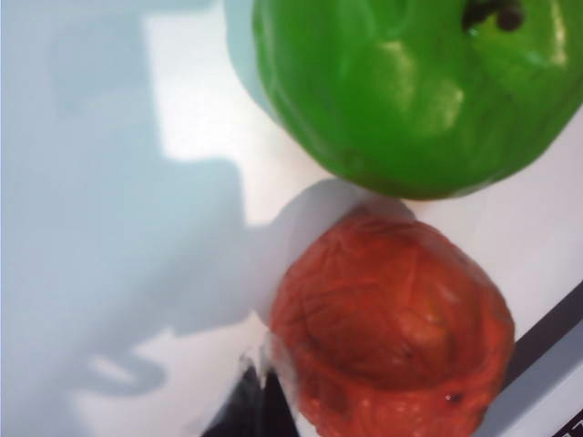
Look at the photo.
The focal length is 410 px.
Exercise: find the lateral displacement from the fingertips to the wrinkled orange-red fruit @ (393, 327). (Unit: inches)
right by 1.3
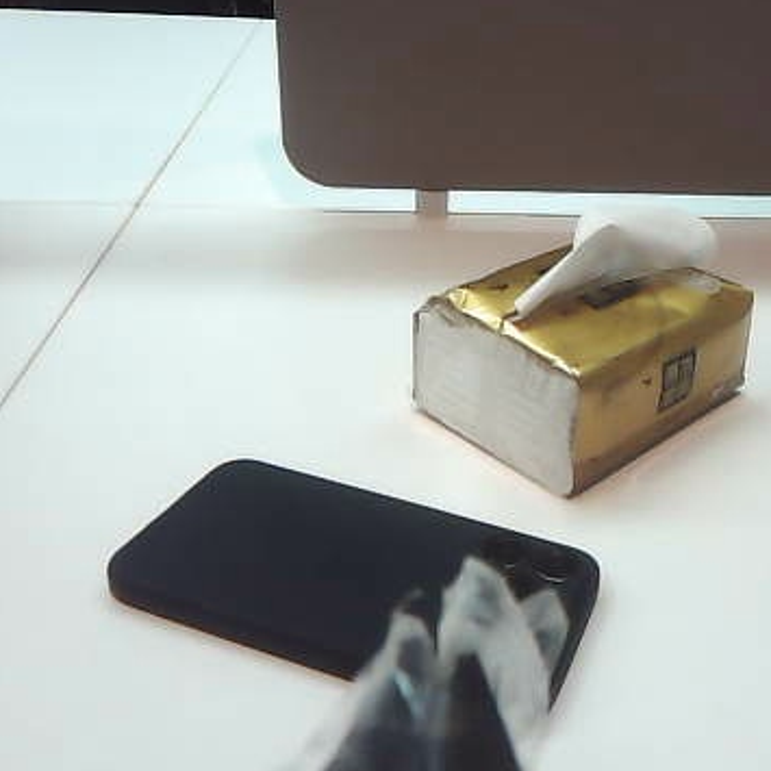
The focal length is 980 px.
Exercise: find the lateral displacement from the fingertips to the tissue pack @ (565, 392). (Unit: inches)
right by 0.8
